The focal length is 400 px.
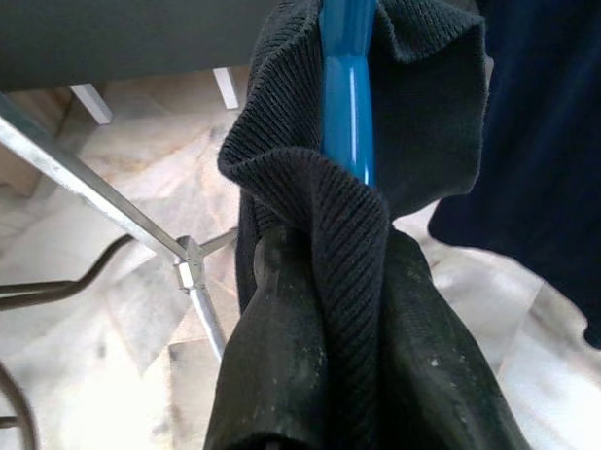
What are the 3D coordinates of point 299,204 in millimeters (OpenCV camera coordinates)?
(0, -4, 76)

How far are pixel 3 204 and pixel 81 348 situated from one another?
1.687 feet

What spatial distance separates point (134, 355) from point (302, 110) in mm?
830

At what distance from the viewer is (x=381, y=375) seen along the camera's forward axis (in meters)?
0.058

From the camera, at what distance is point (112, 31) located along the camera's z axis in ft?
2.752

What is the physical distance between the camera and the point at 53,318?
2.809ft

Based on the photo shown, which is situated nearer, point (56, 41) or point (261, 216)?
point (261, 216)

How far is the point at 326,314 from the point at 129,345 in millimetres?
856

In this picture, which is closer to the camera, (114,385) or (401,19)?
(401,19)

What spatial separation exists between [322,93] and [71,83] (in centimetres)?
105.8

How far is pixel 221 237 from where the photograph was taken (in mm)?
800

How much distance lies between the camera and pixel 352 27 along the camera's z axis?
0.084 metres

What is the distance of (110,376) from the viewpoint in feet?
2.541

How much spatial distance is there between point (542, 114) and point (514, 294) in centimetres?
46.6

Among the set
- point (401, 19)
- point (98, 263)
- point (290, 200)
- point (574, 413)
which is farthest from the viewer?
point (98, 263)

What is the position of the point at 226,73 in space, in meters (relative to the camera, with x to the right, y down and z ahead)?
(-0.190, -0.388, 1.016)

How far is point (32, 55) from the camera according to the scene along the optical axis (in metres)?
0.882

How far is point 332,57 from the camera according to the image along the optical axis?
0.087m

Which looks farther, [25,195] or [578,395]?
[25,195]

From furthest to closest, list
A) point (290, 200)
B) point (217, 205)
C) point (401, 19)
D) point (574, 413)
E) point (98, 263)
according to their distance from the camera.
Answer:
point (217, 205), point (98, 263), point (574, 413), point (401, 19), point (290, 200)

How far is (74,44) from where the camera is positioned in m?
0.862

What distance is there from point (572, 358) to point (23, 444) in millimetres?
970

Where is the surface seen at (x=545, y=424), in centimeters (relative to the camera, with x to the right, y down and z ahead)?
(41.6, 33.9, 66.0)
